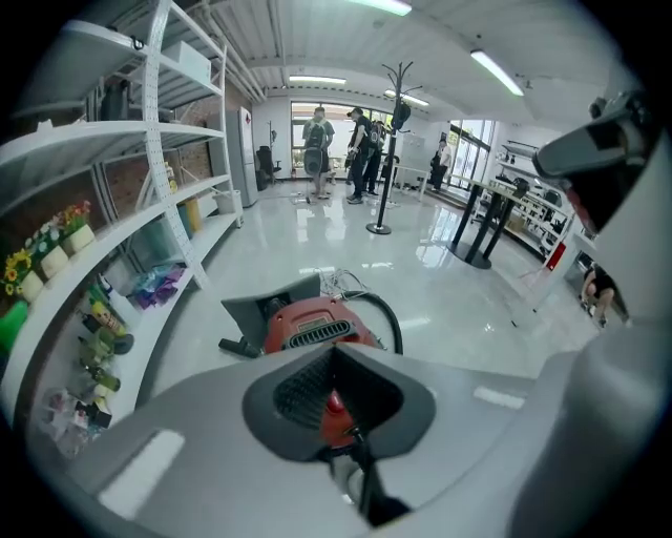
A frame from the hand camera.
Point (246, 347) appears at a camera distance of 1.9 feet.
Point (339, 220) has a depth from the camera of 6.2 feet.
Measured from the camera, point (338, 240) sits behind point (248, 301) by 3.7 feet.
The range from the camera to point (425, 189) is 15.0 feet.
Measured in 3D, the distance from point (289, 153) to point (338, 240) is 14.2 feet.
